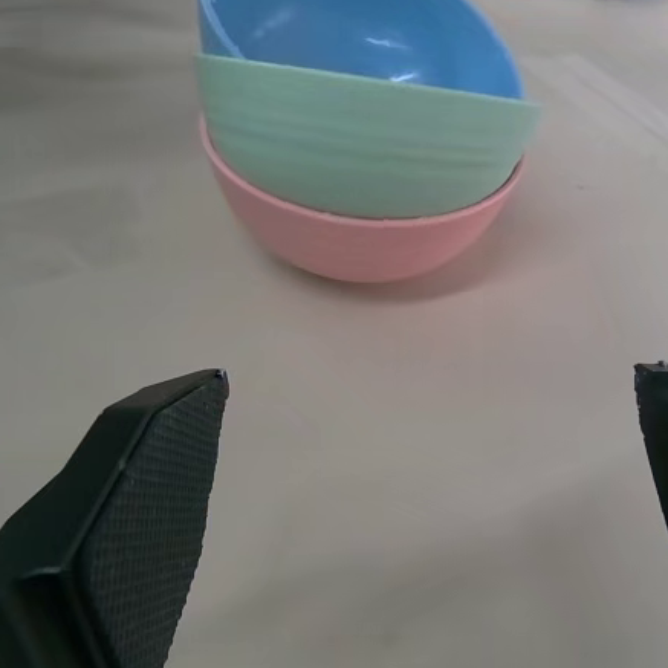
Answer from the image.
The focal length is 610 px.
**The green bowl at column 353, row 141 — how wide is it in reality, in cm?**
The green bowl at column 353, row 141: about 4.5cm.

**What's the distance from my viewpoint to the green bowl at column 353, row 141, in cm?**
That's 18.6cm.

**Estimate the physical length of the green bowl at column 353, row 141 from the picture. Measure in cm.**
10.7cm.

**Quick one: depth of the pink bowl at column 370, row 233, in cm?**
Its depth is about 20.6cm.

